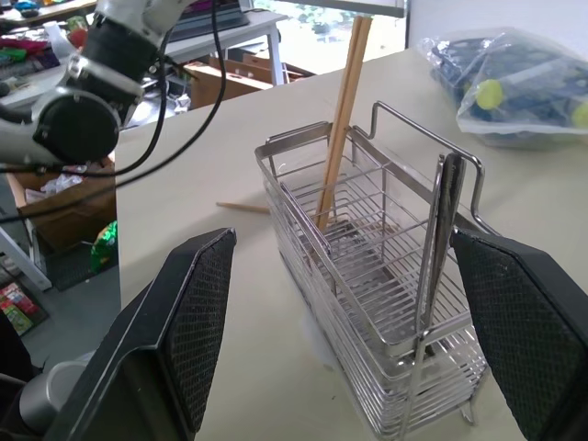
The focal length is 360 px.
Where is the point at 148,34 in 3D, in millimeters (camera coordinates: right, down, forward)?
(-121, -159, 305)

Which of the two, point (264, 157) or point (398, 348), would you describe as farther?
point (264, 157)

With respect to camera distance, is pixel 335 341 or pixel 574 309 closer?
pixel 574 309

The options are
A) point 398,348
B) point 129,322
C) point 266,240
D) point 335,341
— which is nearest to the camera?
point 129,322

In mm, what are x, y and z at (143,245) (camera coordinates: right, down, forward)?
(-182, 31, 449)

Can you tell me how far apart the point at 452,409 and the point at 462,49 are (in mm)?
536

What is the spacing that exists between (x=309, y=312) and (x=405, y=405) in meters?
0.15

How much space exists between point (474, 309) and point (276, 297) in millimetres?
286

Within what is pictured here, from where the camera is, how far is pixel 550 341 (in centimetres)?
6.1

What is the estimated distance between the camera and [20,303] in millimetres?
1197

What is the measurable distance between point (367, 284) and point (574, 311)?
28.6cm

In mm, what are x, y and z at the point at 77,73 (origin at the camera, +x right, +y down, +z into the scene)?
(-177, -123, 298)

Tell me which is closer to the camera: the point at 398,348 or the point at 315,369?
the point at 398,348

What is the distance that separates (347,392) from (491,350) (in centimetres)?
22.5

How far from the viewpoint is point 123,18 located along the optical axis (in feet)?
0.96

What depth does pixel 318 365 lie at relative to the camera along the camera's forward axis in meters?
0.30

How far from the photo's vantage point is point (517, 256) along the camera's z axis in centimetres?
7.3

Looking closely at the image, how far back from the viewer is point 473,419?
248 mm

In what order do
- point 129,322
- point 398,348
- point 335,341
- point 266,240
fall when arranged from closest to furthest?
point 129,322
point 398,348
point 335,341
point 266,240

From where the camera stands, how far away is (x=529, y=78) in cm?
46.7

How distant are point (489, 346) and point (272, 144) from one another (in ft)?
0.76

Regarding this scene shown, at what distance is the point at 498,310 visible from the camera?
0.252ft

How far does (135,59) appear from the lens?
30.9cm
